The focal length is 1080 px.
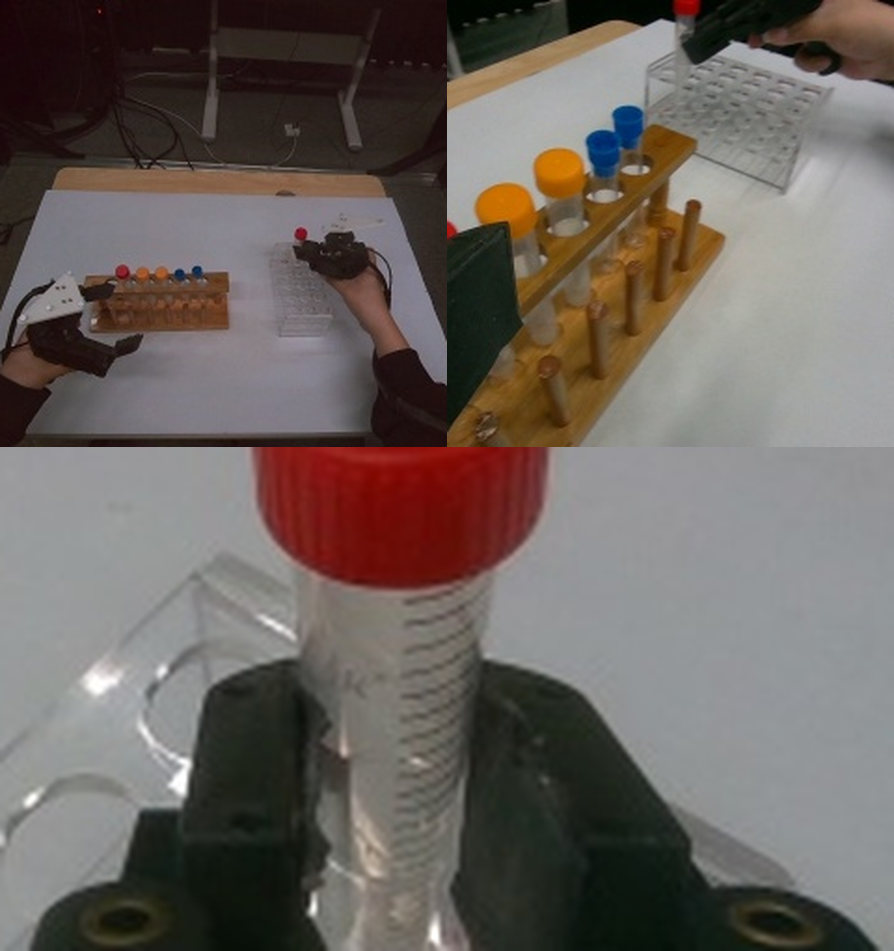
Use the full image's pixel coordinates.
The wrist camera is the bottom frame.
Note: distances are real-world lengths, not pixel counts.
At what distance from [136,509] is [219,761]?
171mm

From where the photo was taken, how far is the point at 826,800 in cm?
20.8

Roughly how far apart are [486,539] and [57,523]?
198 mm

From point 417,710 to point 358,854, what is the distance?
0.065 ft

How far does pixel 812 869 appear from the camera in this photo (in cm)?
20.0

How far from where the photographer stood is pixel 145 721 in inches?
8.07

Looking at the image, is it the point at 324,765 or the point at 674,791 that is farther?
the point at 674,791

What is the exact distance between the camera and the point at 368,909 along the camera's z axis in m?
0.097

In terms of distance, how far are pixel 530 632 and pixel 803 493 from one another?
0.076 m

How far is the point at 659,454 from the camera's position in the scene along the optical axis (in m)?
0.260

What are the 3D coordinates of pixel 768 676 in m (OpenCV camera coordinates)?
(0.062, -0.004, 0.224)

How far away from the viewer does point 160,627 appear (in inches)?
8.61

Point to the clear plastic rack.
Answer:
(51, 825)

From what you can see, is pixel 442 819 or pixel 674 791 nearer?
pixel 442 819

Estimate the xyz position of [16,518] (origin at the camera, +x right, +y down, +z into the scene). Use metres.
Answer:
(-0.098, -0.041, 0.234)

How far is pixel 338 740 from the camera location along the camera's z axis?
0.084m

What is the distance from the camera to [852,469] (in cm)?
26.2
